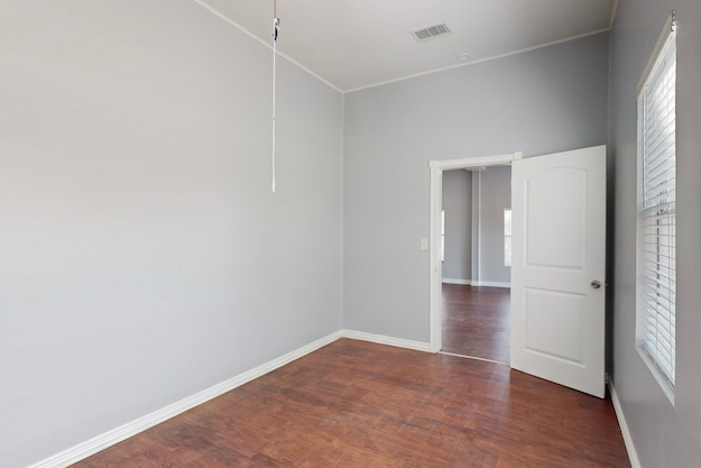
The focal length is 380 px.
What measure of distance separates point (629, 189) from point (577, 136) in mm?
1191

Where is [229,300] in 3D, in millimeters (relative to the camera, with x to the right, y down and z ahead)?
(-1041, 568, 3256)

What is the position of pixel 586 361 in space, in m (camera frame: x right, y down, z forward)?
(1.97, 1.07, 3.19)

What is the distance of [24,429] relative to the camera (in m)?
2.04

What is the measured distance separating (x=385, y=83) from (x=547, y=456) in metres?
3.91

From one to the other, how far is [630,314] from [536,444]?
101cm

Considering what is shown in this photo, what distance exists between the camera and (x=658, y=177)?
1.88 m

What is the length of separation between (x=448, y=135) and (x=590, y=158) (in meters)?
1.44

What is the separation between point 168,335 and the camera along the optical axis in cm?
277

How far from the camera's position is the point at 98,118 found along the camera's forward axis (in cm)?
234

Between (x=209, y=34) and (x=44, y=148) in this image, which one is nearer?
(x=44, y=148)

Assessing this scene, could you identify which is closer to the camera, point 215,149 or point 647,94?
point 647,94

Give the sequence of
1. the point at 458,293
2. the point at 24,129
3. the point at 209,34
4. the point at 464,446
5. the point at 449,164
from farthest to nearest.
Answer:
1. the point at 458,293
2. the point at 449,164
3. the point at 209,34
4. the point at 464,446
5. the point at 24,129

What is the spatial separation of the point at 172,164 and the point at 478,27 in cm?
279

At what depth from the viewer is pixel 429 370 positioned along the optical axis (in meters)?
3.71

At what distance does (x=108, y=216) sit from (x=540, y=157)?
3.52 m

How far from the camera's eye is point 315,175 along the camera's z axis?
4325 mm

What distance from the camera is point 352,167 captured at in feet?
15.6

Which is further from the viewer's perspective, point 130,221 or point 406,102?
point 406,102

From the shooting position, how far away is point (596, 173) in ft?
10.4

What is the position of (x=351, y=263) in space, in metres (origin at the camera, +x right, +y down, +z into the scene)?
(0.01, 0.37, 4.77)

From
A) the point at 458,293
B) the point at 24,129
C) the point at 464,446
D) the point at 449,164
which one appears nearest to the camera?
the point at 24,129

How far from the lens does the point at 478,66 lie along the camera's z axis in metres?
4.00
